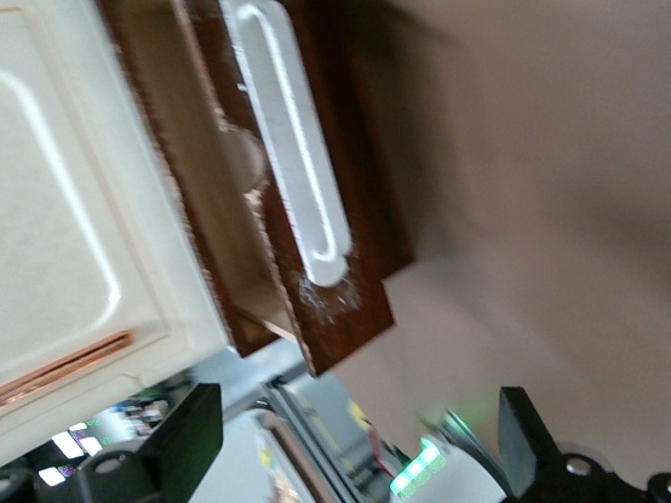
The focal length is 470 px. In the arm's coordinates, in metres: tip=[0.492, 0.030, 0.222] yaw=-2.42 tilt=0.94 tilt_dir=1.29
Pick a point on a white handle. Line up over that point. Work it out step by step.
White handle: at (259, 29)
Going straight down, the gripper lands at: (650, 161)
Gap right in the image ≈ -0.192 m
Gap up in the image ≈ 0.066 m
Image right, in the arm's axes = (cos(yaw), sin(yaw)) = (cos(-2.42), sin(-2.42)) = (-0.751, -0.661)
Image up, in the arm's axes = (-sin(yaw), cos(yaw)) = (0.661, -0.751)
Move = gap right × image right + gap up × image up = -0.192 × (-0.751, -0.661) + 0.066 × (0.661, -0.751) = (0.188, 0.077) m
Goal = tip + move = (0.492, 0.030) + (0.188, 0.077) = (0.680, 0.107) m
Length of the move = √(0.188² + 0.077²) = 0.203 m
Lined up before the move (within 0.02 m)? 0.203 ≥ 0.02, so no
